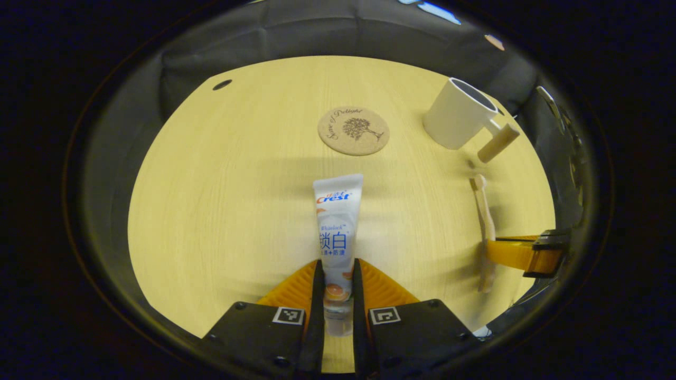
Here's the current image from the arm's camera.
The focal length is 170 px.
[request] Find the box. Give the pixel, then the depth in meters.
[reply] box not visible
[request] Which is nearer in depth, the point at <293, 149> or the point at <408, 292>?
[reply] the point at <408, 292>
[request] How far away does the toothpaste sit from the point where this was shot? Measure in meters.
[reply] ~0.113 m
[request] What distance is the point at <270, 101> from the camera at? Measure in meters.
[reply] ~0.230 m
